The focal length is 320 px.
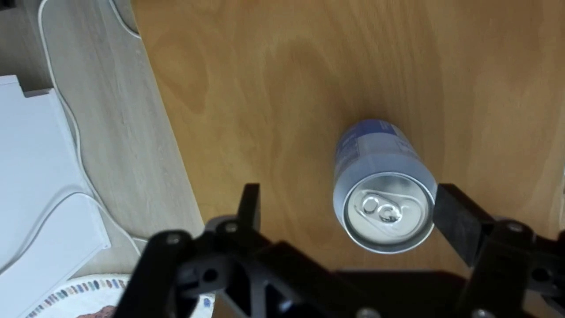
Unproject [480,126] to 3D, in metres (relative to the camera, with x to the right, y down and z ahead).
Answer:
(0.173, -0.029, 0.286)

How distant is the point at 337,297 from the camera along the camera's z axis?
74 millimetres

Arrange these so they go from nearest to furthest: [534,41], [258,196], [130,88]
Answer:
[258,196], [534,41], [130,88]

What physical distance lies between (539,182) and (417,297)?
0.29m

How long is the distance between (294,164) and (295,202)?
44mm

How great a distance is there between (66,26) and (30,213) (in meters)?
0.48

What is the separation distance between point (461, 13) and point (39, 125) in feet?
3.19

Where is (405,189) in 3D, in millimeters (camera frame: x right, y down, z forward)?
(81, 20, 216)

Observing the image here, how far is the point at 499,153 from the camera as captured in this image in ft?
0.96

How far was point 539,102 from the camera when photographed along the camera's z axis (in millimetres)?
275

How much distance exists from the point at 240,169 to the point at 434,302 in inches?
9.94

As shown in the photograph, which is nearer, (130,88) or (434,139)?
(434,139)

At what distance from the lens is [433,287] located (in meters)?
0.09

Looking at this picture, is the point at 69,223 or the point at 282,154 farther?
the point at 69,223

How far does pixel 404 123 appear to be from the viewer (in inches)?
11.54

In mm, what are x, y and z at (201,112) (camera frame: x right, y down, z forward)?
(-78, -44, 301)

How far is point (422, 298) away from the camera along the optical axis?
0.09 metres

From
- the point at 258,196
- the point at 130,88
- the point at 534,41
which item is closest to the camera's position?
the point at 258,196

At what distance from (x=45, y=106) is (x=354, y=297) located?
3.385 ft

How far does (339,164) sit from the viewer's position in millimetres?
253

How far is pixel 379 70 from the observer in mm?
280

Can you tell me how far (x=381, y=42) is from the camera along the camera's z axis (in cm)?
27.4
